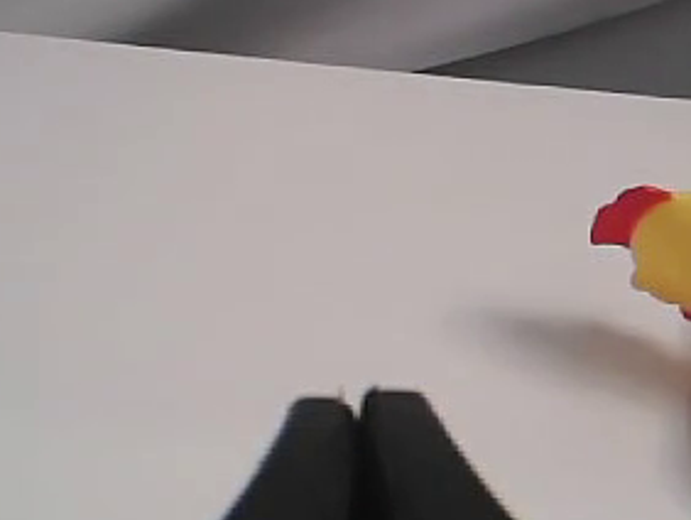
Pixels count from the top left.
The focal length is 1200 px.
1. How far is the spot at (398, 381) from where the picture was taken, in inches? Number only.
16.9
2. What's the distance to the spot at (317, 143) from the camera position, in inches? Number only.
22.7
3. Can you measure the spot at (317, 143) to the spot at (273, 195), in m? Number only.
0.055
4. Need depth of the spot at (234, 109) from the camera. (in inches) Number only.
23.7
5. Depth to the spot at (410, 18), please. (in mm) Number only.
857
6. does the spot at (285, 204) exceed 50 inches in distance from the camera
No.
